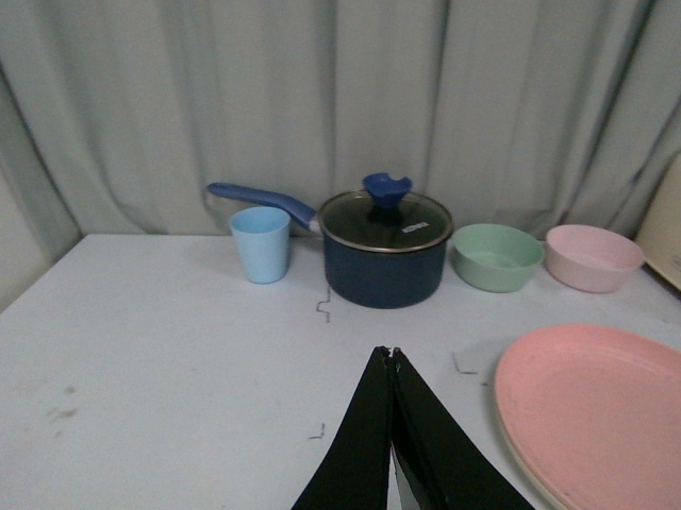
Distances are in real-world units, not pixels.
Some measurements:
Kindly provide the distance between the spot at pixel (519, 55) and the spot at pixel (193, 303). -> 49.1 centimetres
Determine the distance from the spot at pixel (66, 480) to the spot at pixel (138, 148). -> 41.1 centimetres
How far would I have to move to get from the spot at pixel (80, 112) to the spot at pixel (509, 205) in a straight line? -> 60.0 centimetres
